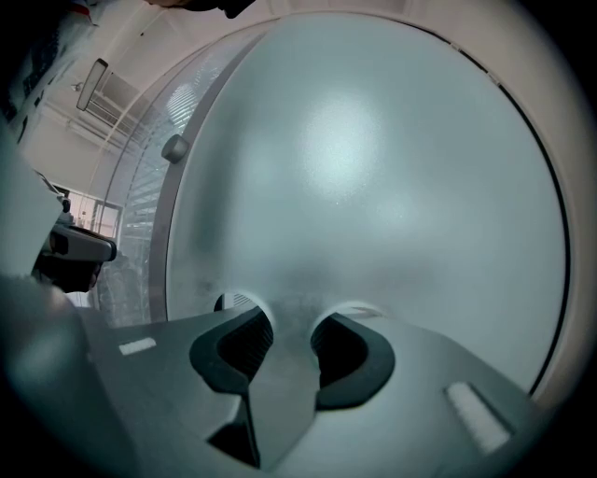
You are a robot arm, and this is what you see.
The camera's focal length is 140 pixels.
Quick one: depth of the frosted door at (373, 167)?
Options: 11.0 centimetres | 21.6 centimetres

11.0 centimetres

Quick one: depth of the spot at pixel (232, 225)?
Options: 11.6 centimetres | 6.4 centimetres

11.6 centimetres

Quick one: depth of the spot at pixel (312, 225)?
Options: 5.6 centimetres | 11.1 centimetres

11.1 centimetres

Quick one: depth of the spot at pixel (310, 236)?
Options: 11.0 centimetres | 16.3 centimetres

11.0 centimetres

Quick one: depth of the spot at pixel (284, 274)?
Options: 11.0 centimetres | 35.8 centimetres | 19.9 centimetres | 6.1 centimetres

11.0 centimetres

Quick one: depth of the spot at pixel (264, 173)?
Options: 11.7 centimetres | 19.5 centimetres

11.7 centimetres

